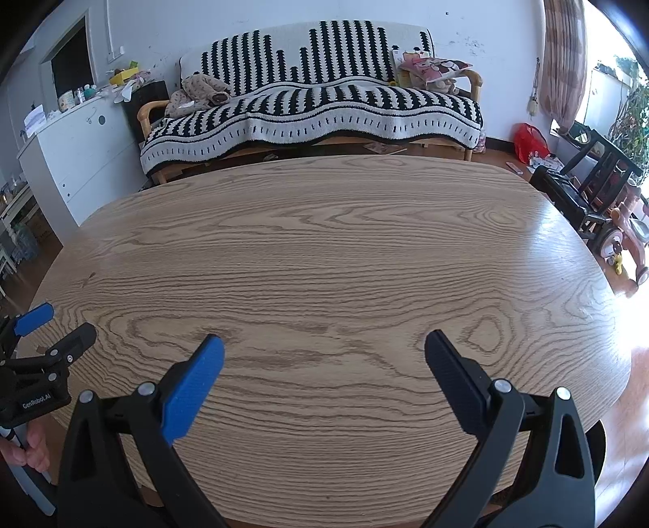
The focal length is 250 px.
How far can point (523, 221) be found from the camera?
30.3 centimetres

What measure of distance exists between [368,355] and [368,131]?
958 mm

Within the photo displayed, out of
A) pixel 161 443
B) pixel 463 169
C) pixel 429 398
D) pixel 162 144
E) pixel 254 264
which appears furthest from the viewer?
pixel 162 144

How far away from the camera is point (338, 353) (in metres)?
0.20

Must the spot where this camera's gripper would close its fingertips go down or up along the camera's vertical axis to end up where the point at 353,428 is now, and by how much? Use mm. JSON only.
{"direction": "down", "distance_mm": 85}

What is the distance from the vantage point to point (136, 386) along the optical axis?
0.586ft

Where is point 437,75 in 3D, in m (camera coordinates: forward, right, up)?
(0.842, 0.537, 0.914)

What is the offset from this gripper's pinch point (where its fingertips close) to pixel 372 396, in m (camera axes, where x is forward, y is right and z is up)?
(0.045, 0.036, -0.065)

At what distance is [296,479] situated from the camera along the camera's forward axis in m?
0.13

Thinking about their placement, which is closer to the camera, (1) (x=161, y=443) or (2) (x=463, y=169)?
(1) (x=161, y=443)

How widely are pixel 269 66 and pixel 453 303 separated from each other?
1.54 meters

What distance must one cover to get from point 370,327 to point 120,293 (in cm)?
33.3

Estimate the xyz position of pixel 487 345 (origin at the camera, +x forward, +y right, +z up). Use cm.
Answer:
(18.9, 15.1, -7.3)

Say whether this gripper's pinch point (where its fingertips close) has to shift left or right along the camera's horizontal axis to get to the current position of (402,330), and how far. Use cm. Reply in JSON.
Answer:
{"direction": "right", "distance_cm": 6.8}

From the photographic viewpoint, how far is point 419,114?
2.771 ft

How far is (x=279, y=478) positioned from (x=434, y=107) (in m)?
1.19

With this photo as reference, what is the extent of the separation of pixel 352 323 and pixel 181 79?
5.869 feet

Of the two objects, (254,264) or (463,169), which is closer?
(254,264)

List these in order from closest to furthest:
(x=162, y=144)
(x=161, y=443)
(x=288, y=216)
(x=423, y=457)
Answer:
(x=161, y=443)
(x=423, y=457)
(x=288, y=216)
(x=162, y=144)

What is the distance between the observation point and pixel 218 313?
23.7cm

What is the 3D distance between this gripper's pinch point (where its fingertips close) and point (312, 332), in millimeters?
93

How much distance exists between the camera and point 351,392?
0.585 ft

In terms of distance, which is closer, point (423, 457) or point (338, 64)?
point (423, 457)

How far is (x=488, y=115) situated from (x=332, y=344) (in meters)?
2.20

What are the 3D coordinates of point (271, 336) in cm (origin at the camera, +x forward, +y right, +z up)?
(21.7, -4.9, -6.3)

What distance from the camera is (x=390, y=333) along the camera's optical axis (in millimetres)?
211

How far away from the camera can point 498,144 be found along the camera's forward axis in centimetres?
158.4
